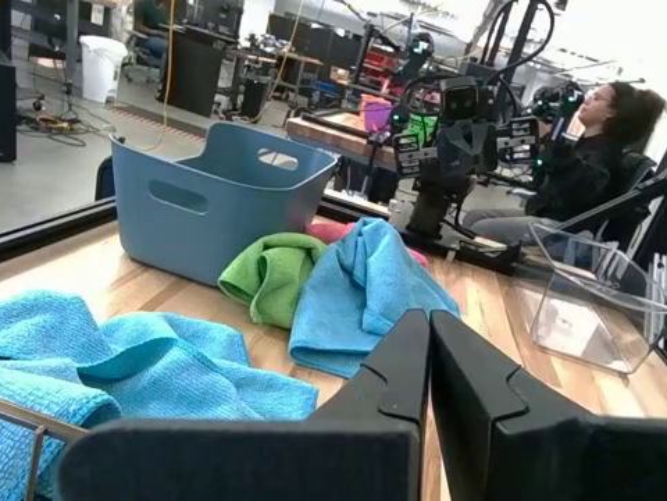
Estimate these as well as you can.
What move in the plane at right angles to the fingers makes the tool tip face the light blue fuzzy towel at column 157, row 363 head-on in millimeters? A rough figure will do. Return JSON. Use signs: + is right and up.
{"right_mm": -148, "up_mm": -95}
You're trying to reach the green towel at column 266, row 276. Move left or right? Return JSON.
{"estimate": "left"}
